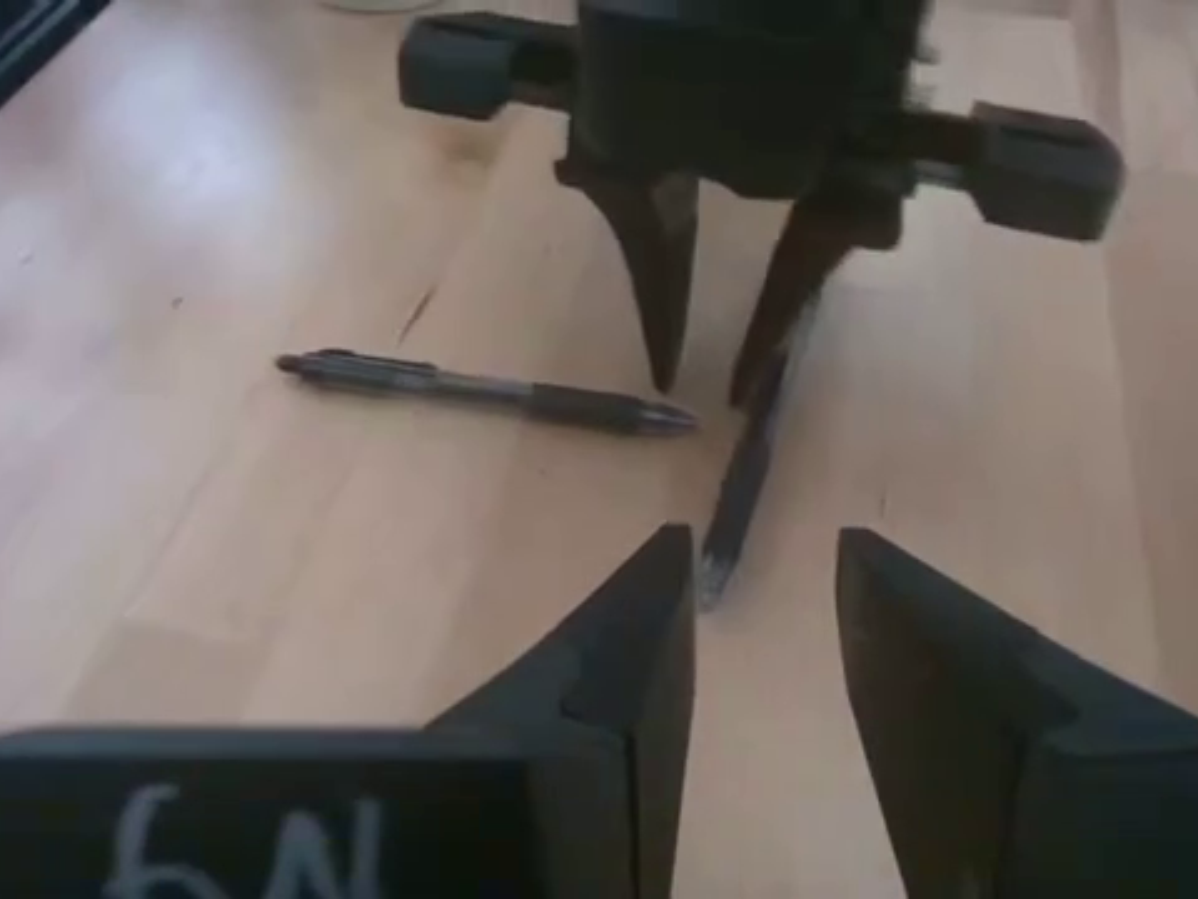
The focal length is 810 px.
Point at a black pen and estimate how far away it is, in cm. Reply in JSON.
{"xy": [343, 370], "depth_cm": 26.5}
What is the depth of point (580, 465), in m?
0.249
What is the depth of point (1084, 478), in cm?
24.4
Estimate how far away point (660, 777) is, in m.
0.076
